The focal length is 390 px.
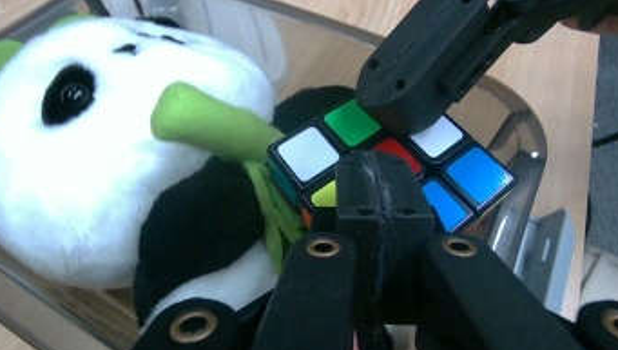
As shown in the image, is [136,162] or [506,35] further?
[136,162]

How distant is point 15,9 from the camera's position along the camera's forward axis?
423mm

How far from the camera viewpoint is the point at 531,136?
0.149 metres

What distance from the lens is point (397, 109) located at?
110 millimetres

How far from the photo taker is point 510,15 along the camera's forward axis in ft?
0.335

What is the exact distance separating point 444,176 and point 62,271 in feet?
0.453

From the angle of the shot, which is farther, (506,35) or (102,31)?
(102,31)

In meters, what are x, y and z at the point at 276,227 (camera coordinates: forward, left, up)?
(0.133, 0.011, -0.018)

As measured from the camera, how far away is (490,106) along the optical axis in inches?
6.55

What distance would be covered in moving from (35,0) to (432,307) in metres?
0.521

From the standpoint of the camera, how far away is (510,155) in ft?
0.503

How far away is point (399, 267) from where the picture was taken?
78mm

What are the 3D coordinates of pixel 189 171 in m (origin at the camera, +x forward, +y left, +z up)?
(0.149, 0.044, 0.001)

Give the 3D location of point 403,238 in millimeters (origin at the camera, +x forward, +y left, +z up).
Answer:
(76, -18, -12)

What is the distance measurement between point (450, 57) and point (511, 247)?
67 mm

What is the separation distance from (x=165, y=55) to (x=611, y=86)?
4.694 feet

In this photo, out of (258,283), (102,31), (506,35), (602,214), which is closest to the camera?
(506,35)

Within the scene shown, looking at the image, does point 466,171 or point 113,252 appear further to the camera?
point 113,252

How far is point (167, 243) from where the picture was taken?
13.9 centimetres

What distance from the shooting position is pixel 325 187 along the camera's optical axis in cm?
10.3

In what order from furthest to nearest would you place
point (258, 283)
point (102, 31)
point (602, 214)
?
point (602, 214) → point (102, 31) → point (258, 283)

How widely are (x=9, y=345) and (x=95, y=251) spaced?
0.477 feet

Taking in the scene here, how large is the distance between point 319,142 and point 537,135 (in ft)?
0.309
